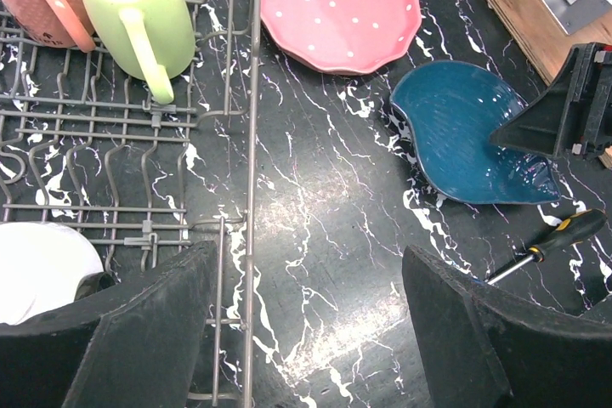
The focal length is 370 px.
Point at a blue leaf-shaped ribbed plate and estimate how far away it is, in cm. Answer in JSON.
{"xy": [454, 101], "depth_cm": 41.2}
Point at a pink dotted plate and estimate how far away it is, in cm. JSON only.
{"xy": [343, 36], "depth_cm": 41.0}
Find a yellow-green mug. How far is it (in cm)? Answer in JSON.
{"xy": [144, 27], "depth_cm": 27.7}
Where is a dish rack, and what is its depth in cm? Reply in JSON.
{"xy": [48, 119], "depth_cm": 33.8}
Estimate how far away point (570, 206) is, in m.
0.437
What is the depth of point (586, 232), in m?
0.402
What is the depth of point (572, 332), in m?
0.059
